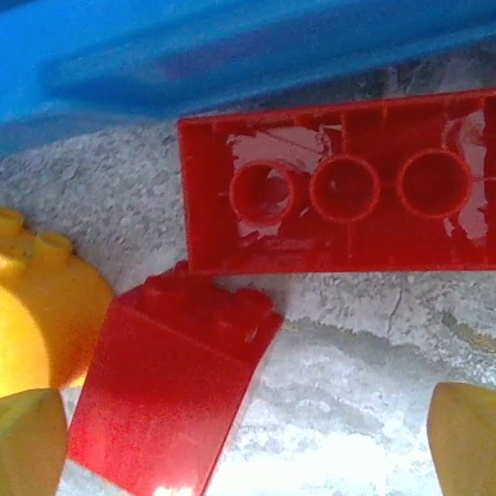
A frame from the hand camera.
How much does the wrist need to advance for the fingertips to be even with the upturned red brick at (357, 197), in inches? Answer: 0.8 inches
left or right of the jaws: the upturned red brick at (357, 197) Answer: right
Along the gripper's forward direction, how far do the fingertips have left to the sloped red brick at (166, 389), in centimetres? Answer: 0.6 centimetres
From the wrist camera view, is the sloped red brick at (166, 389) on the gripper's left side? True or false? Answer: true
